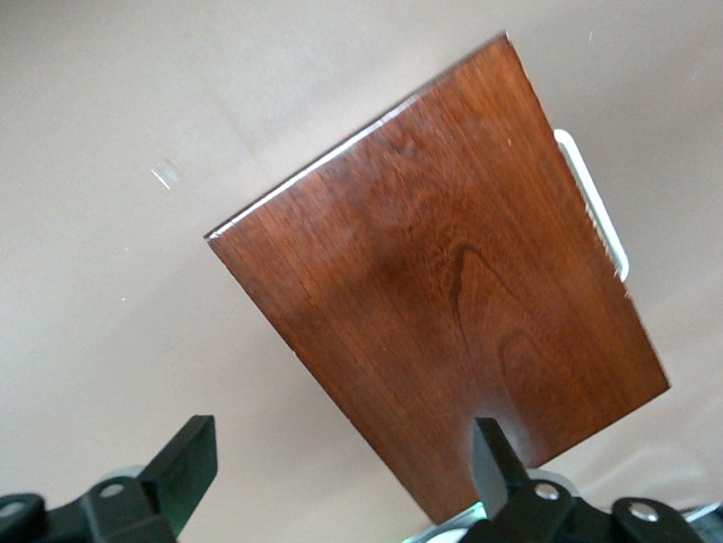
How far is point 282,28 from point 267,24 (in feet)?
0.056

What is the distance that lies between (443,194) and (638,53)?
1.239 ft

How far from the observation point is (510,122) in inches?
12.33

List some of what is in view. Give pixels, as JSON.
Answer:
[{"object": "handle", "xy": [593, 204]}]

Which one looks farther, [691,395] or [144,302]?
[691,395]

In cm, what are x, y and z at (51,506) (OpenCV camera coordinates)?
(-43.8, 32.1, 60.7)

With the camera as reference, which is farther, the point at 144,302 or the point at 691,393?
the point at 691,393

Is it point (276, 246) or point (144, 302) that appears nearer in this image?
point (276, 246)

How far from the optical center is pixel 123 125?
1.570ft

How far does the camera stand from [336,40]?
0.474 meters

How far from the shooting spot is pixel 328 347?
35.0 centimetres

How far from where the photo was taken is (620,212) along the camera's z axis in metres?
0.562

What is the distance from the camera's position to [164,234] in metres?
0.517

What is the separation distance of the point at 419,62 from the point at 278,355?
39.5 centimetres

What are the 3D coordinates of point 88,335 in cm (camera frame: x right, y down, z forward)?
(-34.5, 7.4, 54.3)

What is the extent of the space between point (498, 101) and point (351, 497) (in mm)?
580

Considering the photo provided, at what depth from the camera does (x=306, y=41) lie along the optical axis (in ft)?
1.548

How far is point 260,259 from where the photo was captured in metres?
0.324
